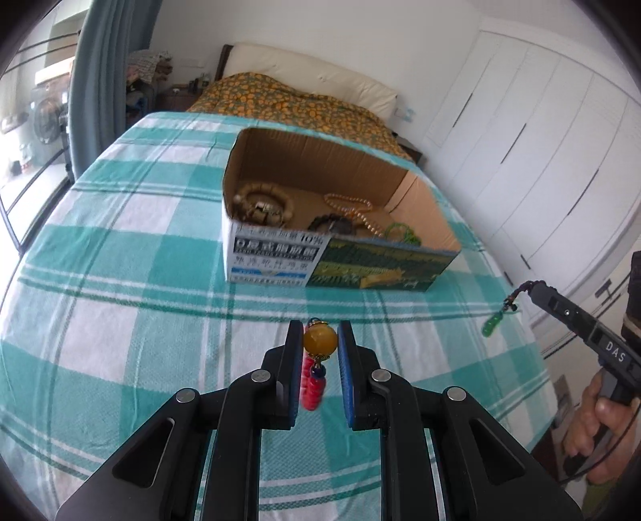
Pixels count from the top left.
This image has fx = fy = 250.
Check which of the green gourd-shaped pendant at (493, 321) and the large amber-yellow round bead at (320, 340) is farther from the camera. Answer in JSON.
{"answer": "green gourd-shaped pendant"}
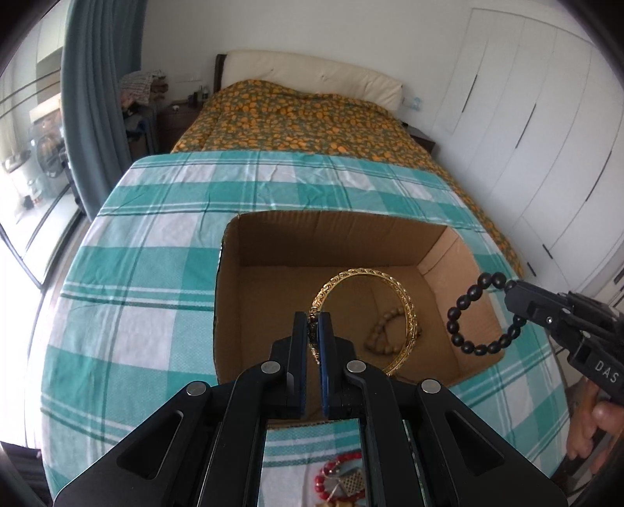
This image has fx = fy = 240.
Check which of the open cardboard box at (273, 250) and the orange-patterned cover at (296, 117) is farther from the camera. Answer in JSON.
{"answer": "orange-patterned cover"}
